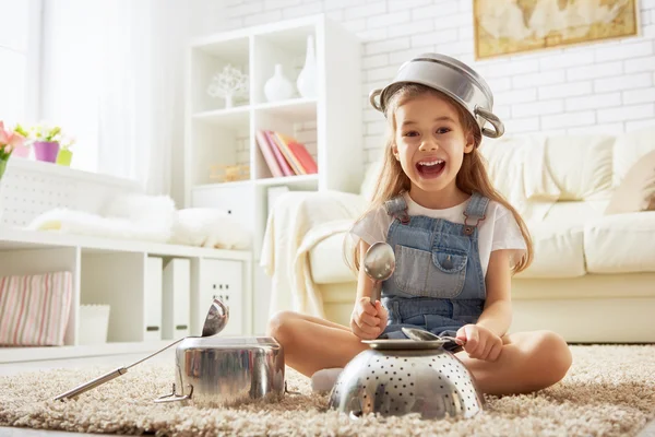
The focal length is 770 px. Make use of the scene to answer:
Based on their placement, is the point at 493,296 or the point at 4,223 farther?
the point at 4,223

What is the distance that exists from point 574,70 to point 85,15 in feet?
7.48

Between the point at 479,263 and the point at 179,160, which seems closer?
the point at 479,263

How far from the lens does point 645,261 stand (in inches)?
91.6

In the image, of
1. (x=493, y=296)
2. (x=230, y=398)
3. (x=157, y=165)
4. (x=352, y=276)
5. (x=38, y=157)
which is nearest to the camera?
(x=230, y=398)

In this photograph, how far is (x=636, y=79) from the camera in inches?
131

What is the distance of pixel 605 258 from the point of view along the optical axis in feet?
7.79

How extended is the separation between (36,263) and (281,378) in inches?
73.0

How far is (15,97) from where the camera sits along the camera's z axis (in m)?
3.45

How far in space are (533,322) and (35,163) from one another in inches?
79.2

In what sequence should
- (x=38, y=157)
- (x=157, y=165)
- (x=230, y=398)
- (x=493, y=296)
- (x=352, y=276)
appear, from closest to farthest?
(x=230, y=398) < (x=493, y=296) < (x=352, y=276) < (x=38, y=157) < (x=157, y=165)

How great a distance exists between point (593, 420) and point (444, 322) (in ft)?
1.47

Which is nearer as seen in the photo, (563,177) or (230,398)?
(230,398)

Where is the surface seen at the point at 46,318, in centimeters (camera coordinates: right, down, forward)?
(-93, 33, 254)

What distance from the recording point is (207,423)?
33.3 inches

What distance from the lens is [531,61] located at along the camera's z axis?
139 inches

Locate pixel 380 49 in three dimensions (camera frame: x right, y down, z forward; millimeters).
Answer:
(267, -850, 3861)

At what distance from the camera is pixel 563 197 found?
10.2 ft

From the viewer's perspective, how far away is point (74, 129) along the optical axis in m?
3.59

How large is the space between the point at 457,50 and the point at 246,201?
4.10ft

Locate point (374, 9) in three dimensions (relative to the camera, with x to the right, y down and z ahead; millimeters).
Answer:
(242, -1066, 3904)

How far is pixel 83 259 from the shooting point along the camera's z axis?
307 cm

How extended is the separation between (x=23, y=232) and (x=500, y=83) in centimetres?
222
